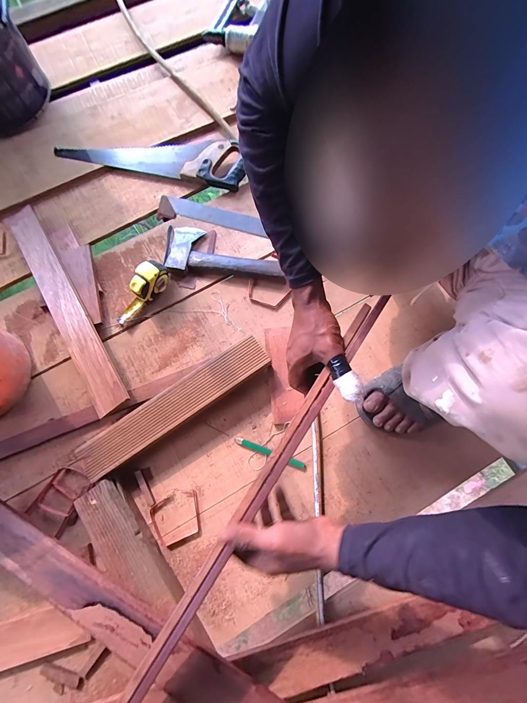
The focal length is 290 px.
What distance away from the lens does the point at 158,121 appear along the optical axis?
736mm

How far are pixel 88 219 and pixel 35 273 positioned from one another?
167 millimetres

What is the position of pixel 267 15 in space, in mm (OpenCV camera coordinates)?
(4, -296, 260)

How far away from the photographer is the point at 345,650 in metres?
0.450

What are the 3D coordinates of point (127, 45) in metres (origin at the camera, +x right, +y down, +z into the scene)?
(-0.398, -0.896, 0.863)

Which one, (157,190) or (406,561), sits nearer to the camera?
(406,561)

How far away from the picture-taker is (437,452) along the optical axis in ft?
1.805

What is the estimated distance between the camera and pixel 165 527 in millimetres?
528

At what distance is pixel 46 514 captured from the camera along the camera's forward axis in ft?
1.734

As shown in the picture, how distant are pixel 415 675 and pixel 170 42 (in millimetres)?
1541

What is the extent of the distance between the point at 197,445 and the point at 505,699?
579 millimetres

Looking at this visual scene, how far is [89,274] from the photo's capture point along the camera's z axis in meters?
0.619

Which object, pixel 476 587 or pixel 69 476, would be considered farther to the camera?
pixel 69 476

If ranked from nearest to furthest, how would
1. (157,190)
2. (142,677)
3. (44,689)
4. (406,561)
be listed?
(406,561) < (142,677) < (44,689) < (157,190)

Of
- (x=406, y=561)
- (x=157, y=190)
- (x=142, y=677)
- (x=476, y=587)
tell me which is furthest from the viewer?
(x=157, y=190)

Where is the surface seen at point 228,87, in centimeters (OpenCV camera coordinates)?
(-9.2, -69.3, 77.4)

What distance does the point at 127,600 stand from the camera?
45.3cm

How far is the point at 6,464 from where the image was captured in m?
0.556

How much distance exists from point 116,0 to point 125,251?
838 mm

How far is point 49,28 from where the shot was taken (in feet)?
2.849

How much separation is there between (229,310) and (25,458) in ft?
1.582

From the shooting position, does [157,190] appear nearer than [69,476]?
No

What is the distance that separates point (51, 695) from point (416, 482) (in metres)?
0.693
